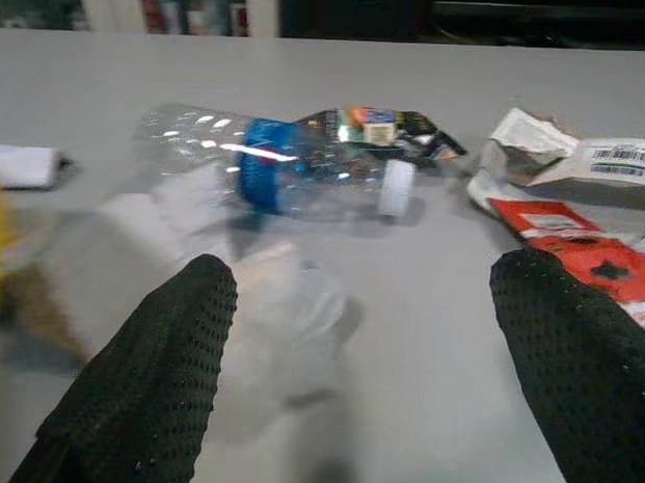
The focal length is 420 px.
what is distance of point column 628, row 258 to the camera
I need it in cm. Somewhere near 19.4 centimeters.
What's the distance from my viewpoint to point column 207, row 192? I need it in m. 0.197 meters from the camera.
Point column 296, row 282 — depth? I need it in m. 0.158 meters, roughly.
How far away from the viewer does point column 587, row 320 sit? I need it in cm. Roughly 6.7 centimeters.
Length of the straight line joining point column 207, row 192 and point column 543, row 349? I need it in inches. That's roughly 6.2 inches.
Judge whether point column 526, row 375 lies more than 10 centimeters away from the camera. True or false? false
